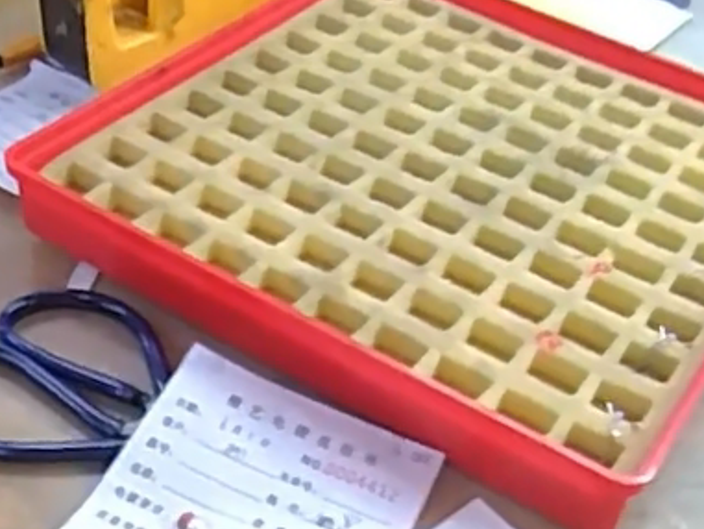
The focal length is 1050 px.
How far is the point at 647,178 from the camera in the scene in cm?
46.3

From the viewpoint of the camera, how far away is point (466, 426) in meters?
0.337

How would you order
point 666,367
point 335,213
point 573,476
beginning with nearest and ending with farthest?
point 573,476, point 666,367, point 335,213

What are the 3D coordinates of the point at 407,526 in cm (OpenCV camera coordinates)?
(1.8, 8.3, 33.0)

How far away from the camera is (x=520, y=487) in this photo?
33.6 centimetres

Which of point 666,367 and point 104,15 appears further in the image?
point 104,15

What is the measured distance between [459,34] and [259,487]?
289 millimetres

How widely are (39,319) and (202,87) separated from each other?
0.139 metres

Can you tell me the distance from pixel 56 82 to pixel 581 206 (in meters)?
0.259

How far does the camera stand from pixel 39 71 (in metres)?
0.517

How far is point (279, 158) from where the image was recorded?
1.447 ft

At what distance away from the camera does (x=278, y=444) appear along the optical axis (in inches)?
13.71

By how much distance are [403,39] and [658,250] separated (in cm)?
18.0

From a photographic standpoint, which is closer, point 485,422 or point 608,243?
point 485,422

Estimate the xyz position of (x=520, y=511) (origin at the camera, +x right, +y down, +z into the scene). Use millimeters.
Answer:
(55, 81, 340)

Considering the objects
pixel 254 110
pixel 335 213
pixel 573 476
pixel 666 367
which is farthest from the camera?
pixel 254 110

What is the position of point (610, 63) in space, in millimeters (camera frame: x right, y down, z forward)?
(130, -100, 531)

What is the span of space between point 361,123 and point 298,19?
9.0 centimetres

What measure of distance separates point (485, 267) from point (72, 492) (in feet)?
0.566

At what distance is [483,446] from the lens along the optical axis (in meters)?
0.337

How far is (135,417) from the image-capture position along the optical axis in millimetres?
354

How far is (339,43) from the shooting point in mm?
518

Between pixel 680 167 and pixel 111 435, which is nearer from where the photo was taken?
pixel 111 435
